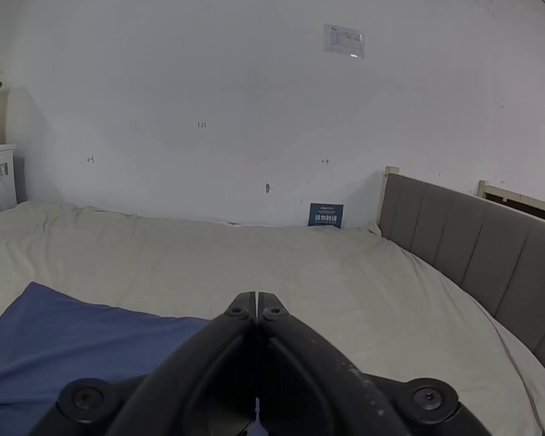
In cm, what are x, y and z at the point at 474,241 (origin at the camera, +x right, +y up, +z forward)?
(56.8, -8.4, 54.8)

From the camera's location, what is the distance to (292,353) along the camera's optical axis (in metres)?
0.070

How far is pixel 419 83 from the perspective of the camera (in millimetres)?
1067

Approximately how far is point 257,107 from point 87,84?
958 mm

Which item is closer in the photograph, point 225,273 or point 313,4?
point 225,273

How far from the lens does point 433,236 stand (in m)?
0.737

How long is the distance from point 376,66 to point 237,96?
737 millimetres

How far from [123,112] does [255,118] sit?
0.679 m

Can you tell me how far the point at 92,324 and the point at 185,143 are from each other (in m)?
0.904

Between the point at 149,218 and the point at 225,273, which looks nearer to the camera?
the point at 225,273

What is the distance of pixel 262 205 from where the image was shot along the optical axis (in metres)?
1.200

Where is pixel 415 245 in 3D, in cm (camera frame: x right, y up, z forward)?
(53.8, -11.6, 83.1)

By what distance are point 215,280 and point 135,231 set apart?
1.568 feet

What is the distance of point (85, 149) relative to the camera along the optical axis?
3.410 feet

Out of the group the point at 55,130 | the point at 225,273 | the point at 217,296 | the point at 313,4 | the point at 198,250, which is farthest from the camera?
the point at 55,130

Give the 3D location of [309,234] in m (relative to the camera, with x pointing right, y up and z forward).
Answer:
(0.162, -0.076, 1.085)

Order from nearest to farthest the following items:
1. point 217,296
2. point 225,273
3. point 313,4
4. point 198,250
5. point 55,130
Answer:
point 217,296
point 225,273
point 198,250
point 313,4
point 55,130

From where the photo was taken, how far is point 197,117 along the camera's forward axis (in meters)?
1.052

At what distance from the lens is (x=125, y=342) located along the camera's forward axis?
382 millimetres

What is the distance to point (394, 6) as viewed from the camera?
3.010ft

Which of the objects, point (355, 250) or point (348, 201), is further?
point (348, 201)

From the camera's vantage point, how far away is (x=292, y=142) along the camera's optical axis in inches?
44.21

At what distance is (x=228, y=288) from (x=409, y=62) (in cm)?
139.9
